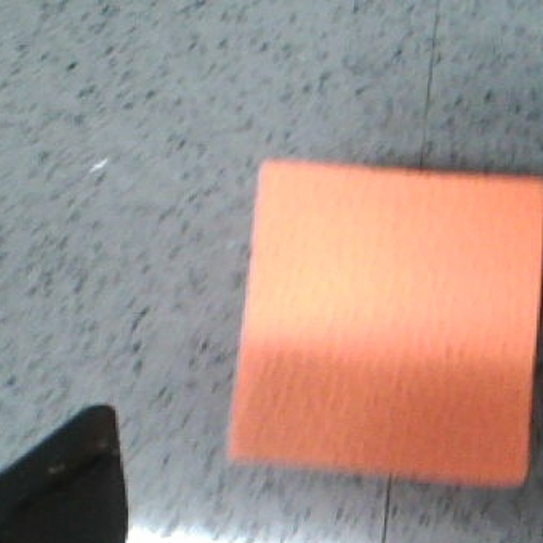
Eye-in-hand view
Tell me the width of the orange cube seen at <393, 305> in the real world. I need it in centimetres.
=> 6.0 centimeters.
